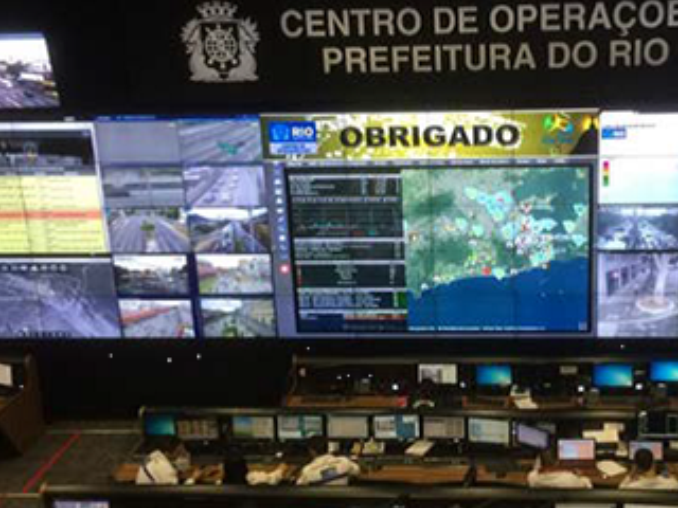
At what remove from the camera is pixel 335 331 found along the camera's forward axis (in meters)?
9.82

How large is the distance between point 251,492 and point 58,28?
4957 mm

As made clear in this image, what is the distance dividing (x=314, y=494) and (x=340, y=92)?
3.79 metres

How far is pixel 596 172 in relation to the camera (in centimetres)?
900

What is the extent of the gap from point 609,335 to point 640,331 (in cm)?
30

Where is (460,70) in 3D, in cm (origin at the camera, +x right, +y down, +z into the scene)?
(106, -158, 877)

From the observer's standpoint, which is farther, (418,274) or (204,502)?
(418,274)

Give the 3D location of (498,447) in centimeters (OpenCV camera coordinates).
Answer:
(126, 153, 788)

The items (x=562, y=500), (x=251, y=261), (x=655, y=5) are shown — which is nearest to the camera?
(x=562, y=500)

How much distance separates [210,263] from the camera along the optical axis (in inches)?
390

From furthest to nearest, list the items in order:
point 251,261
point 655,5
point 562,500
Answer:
point 251,261 > point 655,5 > point 562,500

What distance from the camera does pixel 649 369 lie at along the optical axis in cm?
852

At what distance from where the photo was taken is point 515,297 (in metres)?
9.40

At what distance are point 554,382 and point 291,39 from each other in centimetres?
376

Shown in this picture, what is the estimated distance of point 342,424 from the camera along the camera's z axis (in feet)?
26.3

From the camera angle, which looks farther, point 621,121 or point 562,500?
point 621,121

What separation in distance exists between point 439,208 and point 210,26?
101 inches

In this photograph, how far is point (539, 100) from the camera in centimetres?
888

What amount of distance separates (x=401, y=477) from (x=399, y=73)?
3.49 meters

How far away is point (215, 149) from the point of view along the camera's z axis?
961 centimetres

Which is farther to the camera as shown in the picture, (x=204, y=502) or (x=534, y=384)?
(x=534, y=384)

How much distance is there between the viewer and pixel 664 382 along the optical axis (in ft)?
28.0

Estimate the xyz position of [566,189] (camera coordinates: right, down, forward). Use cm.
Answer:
(207, -59, 908)
